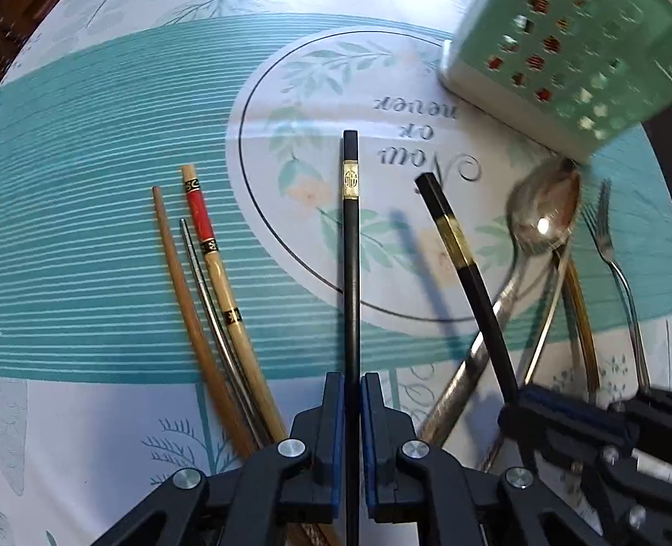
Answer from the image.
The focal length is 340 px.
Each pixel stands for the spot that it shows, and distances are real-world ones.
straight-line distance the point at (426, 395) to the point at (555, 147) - 192 millimetres
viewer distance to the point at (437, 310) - 148 millimetres
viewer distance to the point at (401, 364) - 140 millimetres
